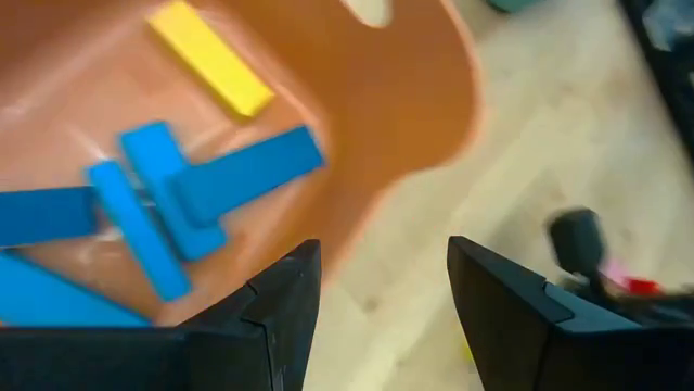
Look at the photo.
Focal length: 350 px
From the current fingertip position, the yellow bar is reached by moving 9.0 centimeters to the left, 6.2 centimeters up and 12.0 centimeters forward.
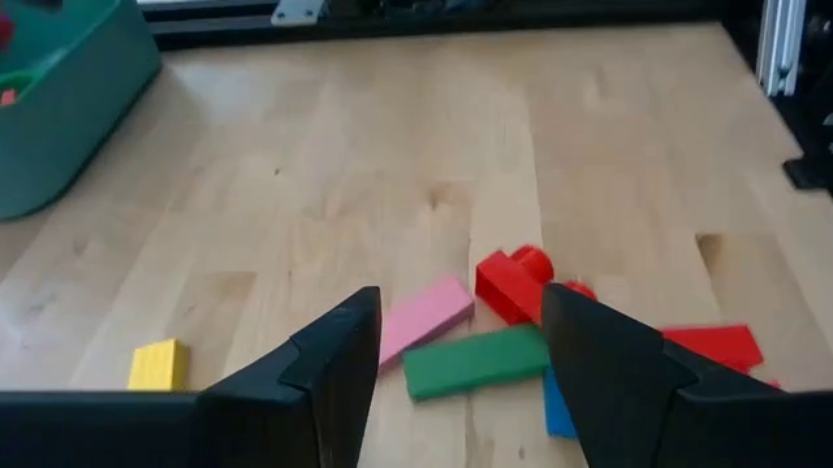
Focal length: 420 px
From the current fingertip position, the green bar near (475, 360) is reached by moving 1.8 centimeters to the right, 7.7 centimeters down and 8.5 centimeters forward.
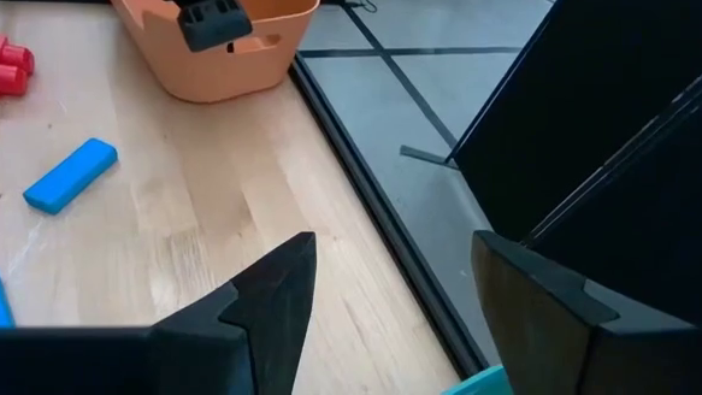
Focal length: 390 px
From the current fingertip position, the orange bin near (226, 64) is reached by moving 14.2 centimeters to the left, 2.6 centimeters up and 31.3 centimeters forward.
